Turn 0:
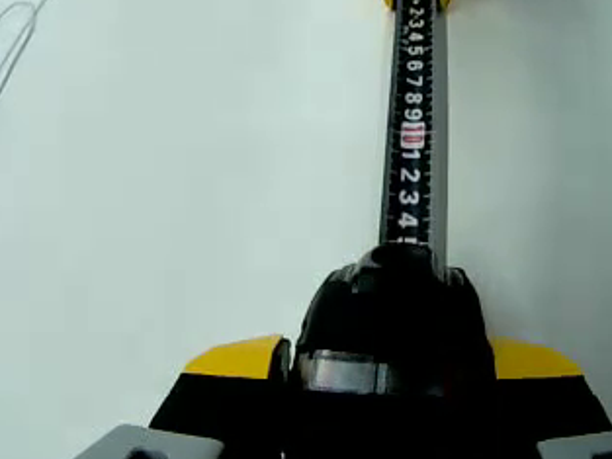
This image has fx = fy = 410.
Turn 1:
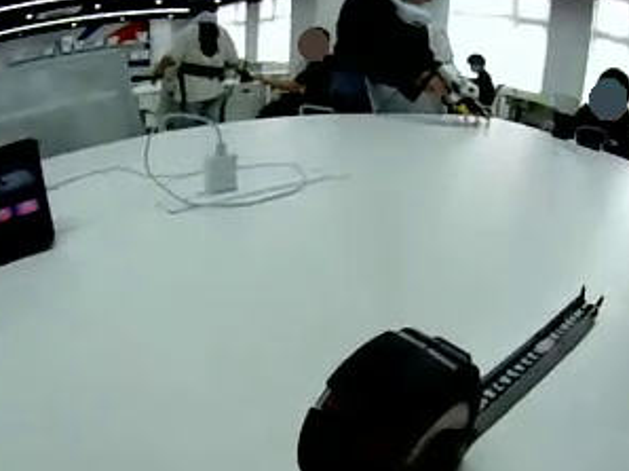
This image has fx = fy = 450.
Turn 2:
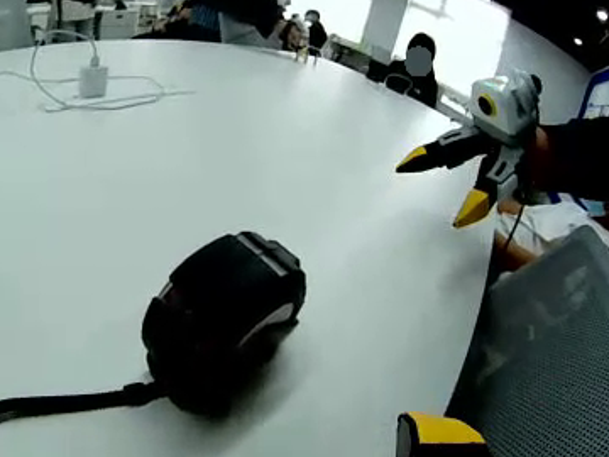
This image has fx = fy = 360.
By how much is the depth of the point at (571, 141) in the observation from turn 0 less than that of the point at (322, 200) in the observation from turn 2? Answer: 27 centimetres.
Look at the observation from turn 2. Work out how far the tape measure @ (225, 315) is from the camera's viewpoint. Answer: Around 14 centimetres.
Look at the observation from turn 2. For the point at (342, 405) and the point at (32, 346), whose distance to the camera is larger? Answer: The point at (342, 405).
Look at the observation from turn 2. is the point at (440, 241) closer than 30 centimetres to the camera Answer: No.
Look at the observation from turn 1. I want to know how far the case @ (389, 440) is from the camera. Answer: Around 15 centimetres.
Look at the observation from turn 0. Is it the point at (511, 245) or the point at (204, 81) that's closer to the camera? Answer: The point at (511, 245).
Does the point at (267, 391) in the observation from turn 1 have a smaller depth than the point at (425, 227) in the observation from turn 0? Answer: No.
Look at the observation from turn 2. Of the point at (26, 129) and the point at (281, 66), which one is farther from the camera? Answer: The point at (281, 66).
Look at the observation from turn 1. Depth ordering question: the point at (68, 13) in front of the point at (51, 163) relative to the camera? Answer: No.
